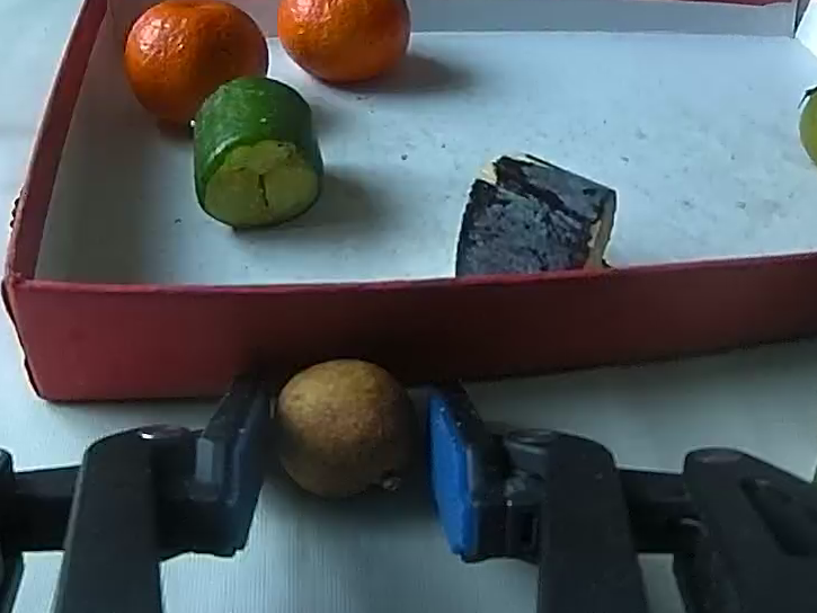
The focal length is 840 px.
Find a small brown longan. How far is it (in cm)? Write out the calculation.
Location: (345, 427)
Edge pixels: (346, 360), (346, 498)
Apparent size = 498 - 360 = 138 px
Real size ≈ 2.6 cm
Distance from the camera = focal length * real size / apparent size = 840 * 2.6 / 138 = 15.8 cm
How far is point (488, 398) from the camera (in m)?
0.176
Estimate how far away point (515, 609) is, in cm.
13.5
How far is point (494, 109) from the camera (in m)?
0.281
